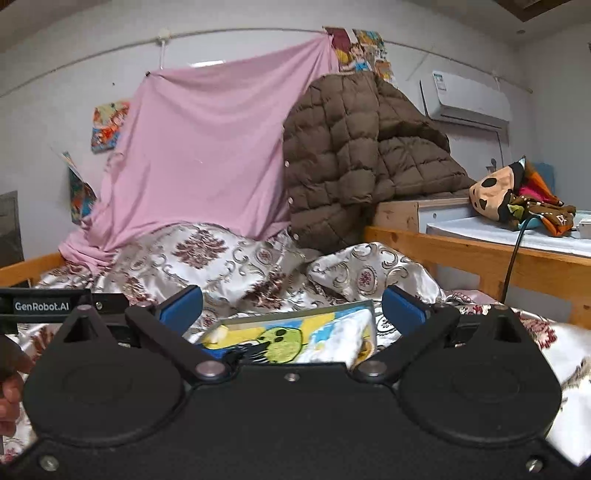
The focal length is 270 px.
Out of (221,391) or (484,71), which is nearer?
(221,391)

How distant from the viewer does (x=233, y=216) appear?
1176 mm

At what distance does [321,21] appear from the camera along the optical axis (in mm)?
1384

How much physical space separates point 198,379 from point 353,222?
782 millimetres

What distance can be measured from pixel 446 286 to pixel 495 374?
47.9 cm

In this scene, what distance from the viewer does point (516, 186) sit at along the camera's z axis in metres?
0.466

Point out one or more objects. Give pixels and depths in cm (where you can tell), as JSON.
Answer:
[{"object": "plush toy", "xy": [494, 195]}, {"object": "tray", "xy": [296, 318]}, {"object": "wooden bed rail", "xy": [480, 258], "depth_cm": 38.4}]

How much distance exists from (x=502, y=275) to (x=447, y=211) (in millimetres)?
358

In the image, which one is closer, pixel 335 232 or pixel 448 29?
pixel 335 232

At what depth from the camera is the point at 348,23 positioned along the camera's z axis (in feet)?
4.640

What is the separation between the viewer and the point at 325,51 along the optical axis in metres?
1.315

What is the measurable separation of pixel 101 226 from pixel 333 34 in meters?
1.674

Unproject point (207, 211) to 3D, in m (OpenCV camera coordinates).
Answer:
(-0.399, -0.139, 1.146)

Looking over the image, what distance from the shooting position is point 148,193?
1.082 meters

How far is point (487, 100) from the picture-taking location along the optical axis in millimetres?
1638

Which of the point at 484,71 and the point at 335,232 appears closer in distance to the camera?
the point at 335,232

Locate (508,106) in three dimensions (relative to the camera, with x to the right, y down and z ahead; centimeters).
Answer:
(184.8, -121.2, 170.8)

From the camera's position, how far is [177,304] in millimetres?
107
